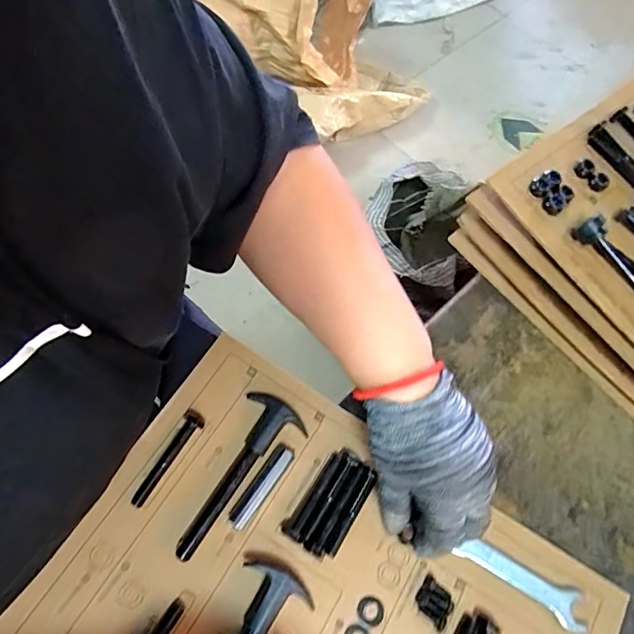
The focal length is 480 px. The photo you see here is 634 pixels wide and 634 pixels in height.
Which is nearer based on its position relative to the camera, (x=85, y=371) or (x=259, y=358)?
(x=85, y=371)

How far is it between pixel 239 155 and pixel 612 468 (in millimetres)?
396

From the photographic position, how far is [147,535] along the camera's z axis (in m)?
0.349

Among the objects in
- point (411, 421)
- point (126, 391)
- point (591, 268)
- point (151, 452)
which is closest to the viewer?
point (126, 391)

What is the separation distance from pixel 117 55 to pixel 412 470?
273mm

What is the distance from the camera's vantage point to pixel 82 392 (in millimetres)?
246

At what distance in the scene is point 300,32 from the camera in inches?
50.24

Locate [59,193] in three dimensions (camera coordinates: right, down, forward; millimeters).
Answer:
(-109, -52, 201)

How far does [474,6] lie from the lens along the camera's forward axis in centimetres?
176.2

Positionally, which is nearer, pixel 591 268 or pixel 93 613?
pixel 93 613

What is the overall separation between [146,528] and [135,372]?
0.149 meters

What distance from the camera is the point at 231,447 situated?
1.256 ft

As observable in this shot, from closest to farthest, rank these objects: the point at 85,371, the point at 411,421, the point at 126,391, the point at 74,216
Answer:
the point at 74,216, the point at 85,371, the point at 126,391, the point at 411,421

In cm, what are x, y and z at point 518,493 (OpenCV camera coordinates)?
(16.6, 14.5, 39.1)

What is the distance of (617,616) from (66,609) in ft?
1.301

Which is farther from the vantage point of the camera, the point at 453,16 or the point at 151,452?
the point at 453,16

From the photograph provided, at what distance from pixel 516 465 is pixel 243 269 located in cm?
34.4

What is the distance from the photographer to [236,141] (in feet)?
0.968

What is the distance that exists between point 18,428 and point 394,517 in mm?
249

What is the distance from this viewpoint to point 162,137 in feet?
0.737

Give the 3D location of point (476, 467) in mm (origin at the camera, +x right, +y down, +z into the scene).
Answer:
(103, 97, 307)

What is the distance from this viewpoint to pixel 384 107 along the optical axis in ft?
4.554

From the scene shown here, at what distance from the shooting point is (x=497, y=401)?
0.423 metres
